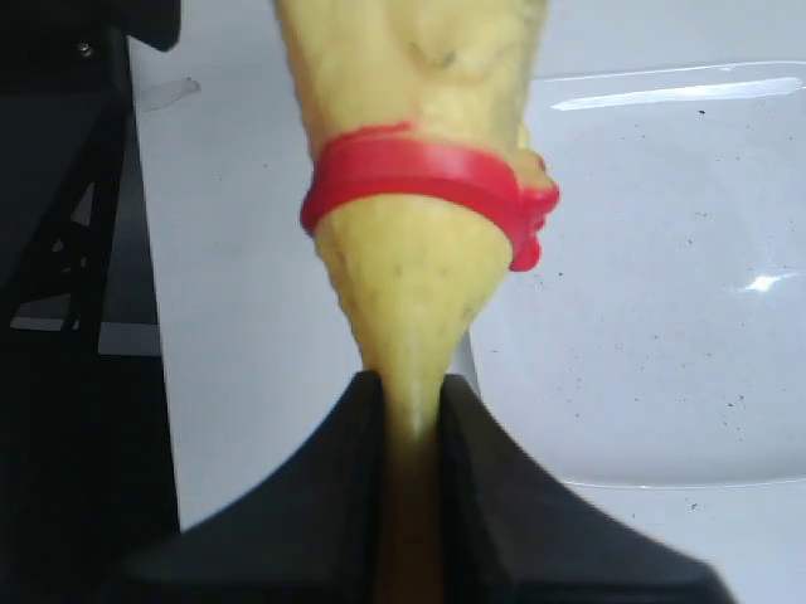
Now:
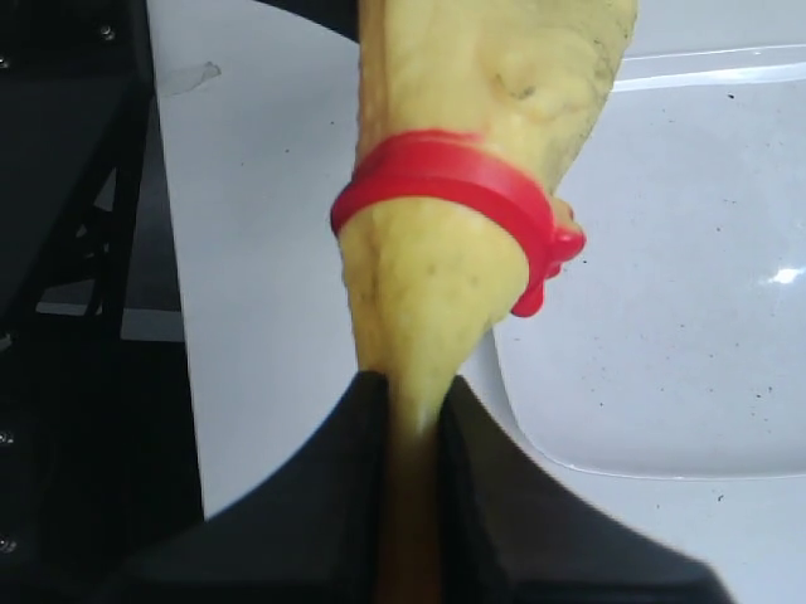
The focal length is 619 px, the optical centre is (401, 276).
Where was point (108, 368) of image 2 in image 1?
[84, 383]
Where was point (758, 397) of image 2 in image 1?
[730, 405]
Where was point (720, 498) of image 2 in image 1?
[694, 507]
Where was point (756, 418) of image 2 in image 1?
[730, 427]
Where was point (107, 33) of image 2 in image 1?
[85, 49]
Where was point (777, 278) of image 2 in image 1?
[754, 286]
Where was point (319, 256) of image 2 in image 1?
[296, 268]
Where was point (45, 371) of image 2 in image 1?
[20, 386]
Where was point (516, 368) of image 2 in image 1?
[493, 378]
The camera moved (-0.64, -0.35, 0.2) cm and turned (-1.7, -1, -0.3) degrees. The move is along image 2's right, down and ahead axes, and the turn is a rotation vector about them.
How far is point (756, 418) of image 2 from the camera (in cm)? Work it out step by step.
In image 1: (730, 427)
Lens distortion: small
Without the rotation = (730, 427) rotated by (1.7, 1, 0.3) degrees = (741, 411)
Parallax in x = 741 - 756 = -15 px
Pixels from centre = 741 - 401 = 340 px
Depth = (focal length * move right - pixels from centre * move ahead) / parallax = (619 * (-0.64) - 340 * 0.2) / (-15) = (-396.16 - 68) / (-15) = -464.16 / (-15) = 30.9 cm
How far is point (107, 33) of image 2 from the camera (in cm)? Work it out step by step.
In image 1: (85, 49)
Lens distortion: small
Without the rotation = (85, 49) rotated by (1.7, 1, 0.3) degrees = (96, 28)
Parallax in x = 96 - 107 = -11 px
Pixels from centre = 96 - 401 = -305 px
Depth = (focal length * move right - pixels from centre * move ahead) / parallax = (619 * (-0.64) - (-305) * 0.2) / (-11) = (-396.16 - (-61)) / (-11) = -335.16 / (-11) = 30.5 cm
